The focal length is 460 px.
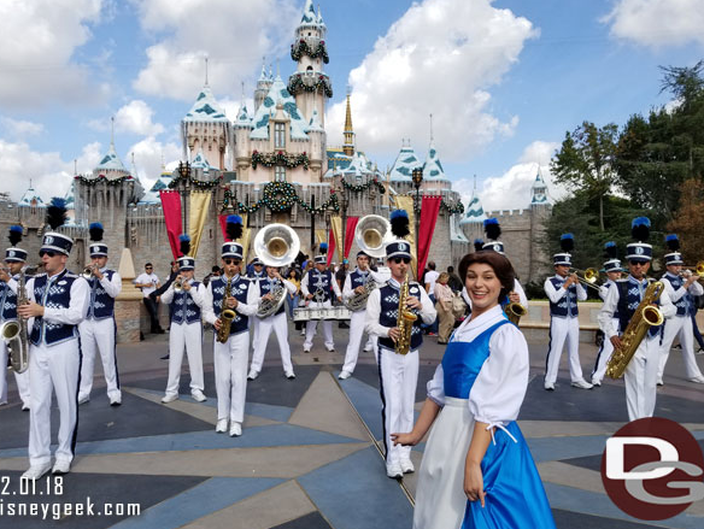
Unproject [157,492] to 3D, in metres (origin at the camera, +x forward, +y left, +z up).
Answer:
(3.87, 1.65, -1.93)

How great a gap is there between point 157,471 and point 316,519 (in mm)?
1759

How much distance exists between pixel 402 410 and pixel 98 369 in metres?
6.95

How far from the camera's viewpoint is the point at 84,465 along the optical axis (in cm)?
445

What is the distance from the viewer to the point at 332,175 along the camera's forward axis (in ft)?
125

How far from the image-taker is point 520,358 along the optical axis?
2.17 metres

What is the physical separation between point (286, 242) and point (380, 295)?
3.82 metres

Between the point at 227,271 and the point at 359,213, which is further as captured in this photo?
the point at 359,213

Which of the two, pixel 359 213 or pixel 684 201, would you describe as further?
pixel 359 213

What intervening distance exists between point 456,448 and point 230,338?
3.88 meters

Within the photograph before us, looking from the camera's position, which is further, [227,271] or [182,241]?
[182,241]

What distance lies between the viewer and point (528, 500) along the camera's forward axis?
2.02m

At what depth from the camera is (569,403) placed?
22.0 ft

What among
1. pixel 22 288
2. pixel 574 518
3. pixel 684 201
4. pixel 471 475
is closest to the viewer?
pixel 471 475

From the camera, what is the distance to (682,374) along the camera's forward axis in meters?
8.73

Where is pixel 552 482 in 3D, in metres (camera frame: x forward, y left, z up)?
(4.07, -1.78, -1.93)

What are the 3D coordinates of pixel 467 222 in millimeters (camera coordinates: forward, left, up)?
(46715, -11718, 4309)

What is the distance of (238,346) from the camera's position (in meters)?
5.54

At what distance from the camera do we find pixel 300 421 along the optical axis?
19.0 ft

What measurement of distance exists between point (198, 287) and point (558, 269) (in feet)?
19.5

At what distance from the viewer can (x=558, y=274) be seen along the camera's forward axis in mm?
8083

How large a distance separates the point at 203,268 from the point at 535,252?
29661 millimetres

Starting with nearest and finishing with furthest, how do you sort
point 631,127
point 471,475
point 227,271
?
point 471,475
point 227,271
point 631,127
